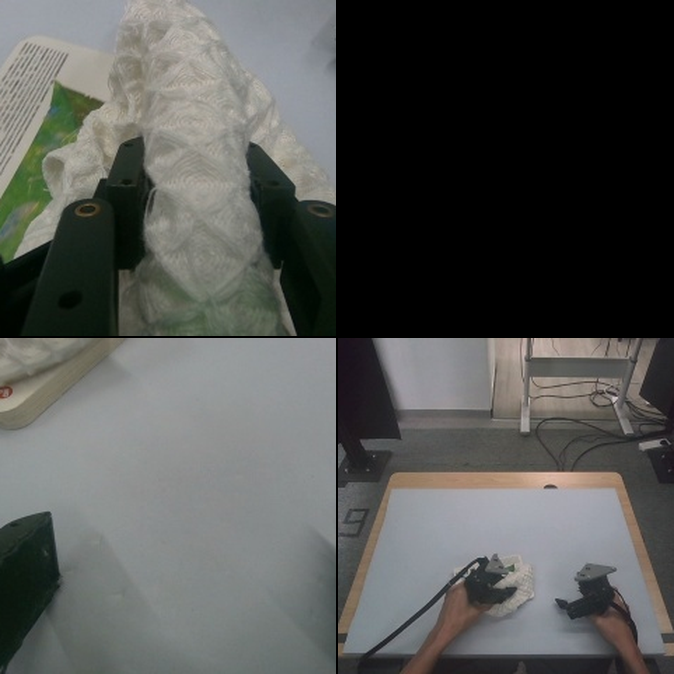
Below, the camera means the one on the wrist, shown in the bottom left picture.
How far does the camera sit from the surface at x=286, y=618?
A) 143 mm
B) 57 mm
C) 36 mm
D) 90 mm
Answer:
D
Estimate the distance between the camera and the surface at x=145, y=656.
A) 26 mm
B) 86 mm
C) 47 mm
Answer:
B
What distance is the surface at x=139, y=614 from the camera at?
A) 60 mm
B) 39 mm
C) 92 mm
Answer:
C
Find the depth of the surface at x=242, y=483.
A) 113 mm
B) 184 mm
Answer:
A
